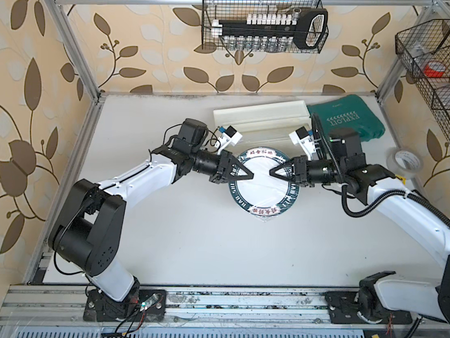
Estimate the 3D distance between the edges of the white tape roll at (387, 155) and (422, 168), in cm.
11.8
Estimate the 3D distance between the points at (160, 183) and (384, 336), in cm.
65.5
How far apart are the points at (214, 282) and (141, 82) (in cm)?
79.6
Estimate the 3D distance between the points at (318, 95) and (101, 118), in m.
0.886
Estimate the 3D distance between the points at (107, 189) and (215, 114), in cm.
61.1
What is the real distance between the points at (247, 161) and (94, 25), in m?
0.710
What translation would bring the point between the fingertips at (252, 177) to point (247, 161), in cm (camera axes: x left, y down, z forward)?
1.3, -3.9, 1.1
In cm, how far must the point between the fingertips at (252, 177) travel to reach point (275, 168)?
6.4
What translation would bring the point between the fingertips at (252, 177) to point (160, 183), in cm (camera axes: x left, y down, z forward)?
20.6, -1.5, -16.3
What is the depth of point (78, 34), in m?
1.059
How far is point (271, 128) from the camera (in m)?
1.041
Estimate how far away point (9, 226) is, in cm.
78.5
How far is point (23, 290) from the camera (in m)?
0.795
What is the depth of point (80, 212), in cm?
51.1
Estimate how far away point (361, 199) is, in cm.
60.8
